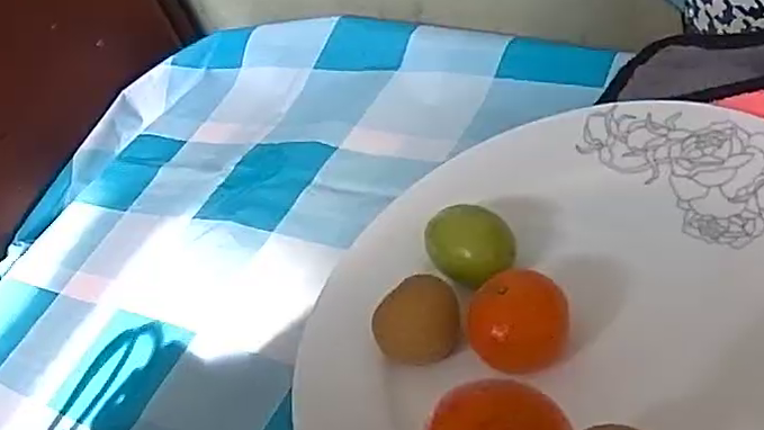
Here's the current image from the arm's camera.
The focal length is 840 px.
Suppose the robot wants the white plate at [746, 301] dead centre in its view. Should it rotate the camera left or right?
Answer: Right
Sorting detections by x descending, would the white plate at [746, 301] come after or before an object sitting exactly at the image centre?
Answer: Before
